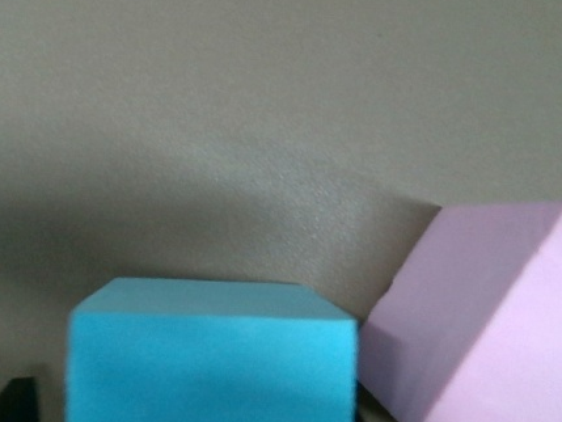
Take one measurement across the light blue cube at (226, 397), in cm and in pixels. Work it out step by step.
Real size ≈ 6.0 cm
Endpoints: (65, 395), (355, 400)
Apparent size = √((355 − 65)² + (400 − 395)²) = 290 px
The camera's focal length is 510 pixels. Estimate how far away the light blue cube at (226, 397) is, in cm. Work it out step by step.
Depth = focal length × real size ÷ apparent size = 510 × 6.0 ÷ 290 = 10.6 cm
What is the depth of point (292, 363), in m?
0.104
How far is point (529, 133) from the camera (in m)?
0.169
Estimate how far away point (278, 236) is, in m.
0.165
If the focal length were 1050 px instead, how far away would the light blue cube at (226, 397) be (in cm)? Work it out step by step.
Depth = focal length × real size ÷ apparent size = 1050 × 6.0 ÷ 290 = 21.7 cm
